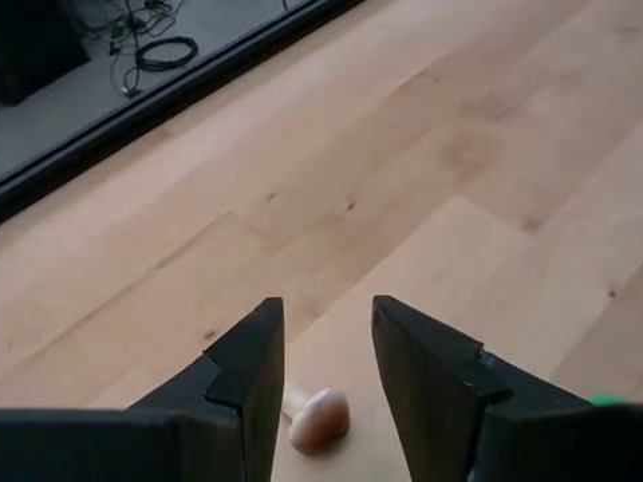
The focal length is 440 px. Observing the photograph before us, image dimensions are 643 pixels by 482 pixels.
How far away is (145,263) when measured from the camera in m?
0.254

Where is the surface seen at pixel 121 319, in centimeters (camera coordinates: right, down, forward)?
(-11.2, 4.4, 23.3)

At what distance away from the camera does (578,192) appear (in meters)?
0.260

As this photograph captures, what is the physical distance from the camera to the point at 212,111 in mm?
337

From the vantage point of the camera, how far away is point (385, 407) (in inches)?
7.74

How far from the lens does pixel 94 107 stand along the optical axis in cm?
195.7

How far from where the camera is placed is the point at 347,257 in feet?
0.807

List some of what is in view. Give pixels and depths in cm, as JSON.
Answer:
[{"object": "small brown mushroom", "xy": [316, 415], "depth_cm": 17.3}]

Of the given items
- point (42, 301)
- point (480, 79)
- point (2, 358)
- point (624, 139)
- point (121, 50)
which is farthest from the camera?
point (121, 50)

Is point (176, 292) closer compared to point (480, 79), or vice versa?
point (176, 292)

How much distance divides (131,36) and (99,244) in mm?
2520

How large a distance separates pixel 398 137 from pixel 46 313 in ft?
0.814

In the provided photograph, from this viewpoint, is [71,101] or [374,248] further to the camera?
[71,101]

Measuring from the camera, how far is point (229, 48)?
0.353 meters

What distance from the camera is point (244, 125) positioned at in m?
0.324

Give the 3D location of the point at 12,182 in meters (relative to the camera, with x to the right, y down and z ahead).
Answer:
(-0.214, -0.041, 0.282)

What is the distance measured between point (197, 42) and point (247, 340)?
8.066 ft

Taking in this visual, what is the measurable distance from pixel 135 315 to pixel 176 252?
0.146 feet
